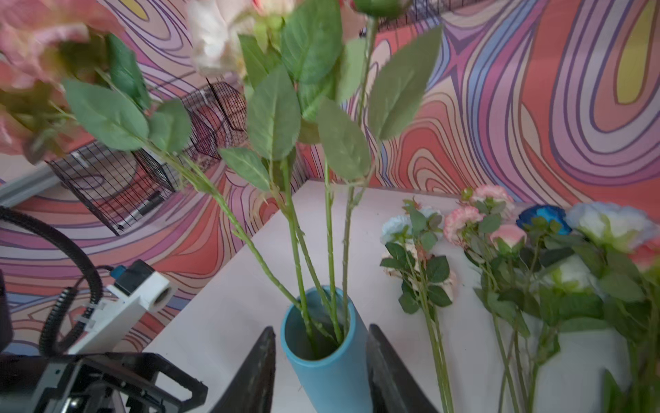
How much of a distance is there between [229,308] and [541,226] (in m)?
0.64

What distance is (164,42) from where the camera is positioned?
20.98 inches

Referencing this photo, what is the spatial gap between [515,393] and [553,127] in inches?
16.60

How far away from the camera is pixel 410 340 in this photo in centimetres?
37.0

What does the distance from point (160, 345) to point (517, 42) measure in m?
0.90

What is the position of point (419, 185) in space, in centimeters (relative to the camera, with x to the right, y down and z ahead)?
(28.8, -5.5, 66.0)

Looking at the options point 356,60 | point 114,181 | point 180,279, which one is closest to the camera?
point 356,60

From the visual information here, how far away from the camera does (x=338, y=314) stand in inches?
8.92

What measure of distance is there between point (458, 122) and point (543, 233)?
260 mm

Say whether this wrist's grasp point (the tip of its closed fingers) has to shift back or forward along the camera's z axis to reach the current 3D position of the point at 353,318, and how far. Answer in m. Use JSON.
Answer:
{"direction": "forward", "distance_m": 0.106}

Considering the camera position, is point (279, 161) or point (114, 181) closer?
point (279, 161)

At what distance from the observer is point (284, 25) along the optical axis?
0.538 ft

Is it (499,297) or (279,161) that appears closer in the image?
(279,161)

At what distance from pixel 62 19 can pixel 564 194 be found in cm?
75.3

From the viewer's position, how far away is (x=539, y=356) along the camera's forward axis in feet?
1.00

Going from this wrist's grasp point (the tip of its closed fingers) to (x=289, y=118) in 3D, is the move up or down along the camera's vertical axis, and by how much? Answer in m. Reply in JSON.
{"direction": "up", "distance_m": 0.113}

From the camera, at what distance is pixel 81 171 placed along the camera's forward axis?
45.1 cm

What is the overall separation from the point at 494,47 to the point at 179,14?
0.68m

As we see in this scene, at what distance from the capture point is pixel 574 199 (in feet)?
1.51

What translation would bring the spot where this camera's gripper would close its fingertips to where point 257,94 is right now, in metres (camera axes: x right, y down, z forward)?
(-0.045, -0.125, 0.070)

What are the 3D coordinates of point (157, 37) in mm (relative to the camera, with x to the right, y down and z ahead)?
(-366, -356, 522)

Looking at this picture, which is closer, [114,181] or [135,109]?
[135,109]

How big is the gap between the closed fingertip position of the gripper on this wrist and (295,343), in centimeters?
14.2

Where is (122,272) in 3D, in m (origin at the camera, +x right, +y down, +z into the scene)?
(-0.207, 0.065, 0.243)

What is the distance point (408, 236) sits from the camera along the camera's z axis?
447mm

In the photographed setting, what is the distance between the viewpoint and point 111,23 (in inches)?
7.25

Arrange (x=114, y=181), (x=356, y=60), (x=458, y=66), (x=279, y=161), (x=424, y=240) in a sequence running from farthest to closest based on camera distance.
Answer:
(x=114, y=181), (x=458, y=66), (x=424, y=240), (x=279, y=161), (x=356, y=60)
